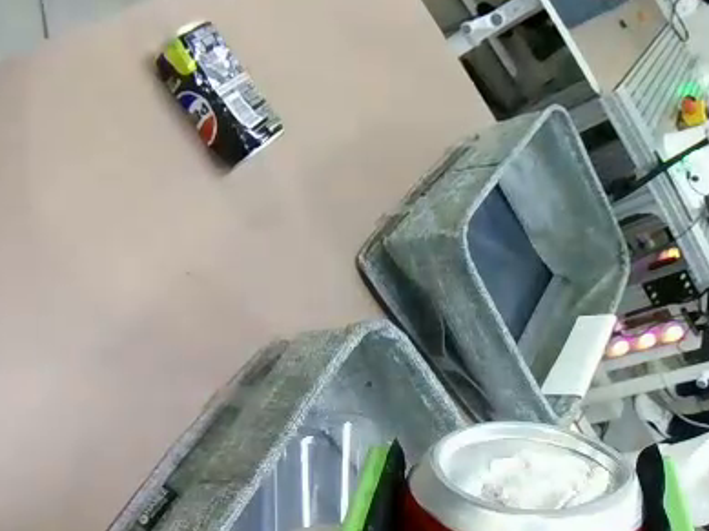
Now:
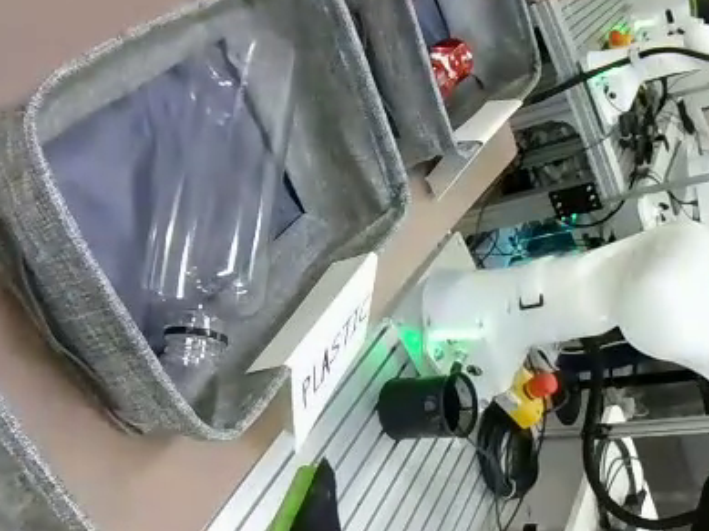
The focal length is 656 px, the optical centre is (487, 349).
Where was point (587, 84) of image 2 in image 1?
[668, 173]
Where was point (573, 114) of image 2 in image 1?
[658, 204]
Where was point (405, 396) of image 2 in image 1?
out of view
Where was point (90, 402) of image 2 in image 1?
out of view
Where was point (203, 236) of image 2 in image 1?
out of view
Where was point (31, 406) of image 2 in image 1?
out of view
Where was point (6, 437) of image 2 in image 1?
out of view
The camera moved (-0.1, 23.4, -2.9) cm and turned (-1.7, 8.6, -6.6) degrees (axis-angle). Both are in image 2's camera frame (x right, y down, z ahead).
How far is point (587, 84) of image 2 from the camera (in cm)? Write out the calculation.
Match in image 1: (668, 173)
Lens distortion: too large to triangulate
Depth by eye ≈ 146.5 cm
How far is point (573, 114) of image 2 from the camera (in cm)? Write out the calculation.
Match in image 1: (658, 204)
Lens distortion: too large to triangulate
Depth by eye ≈ 151.6 cm
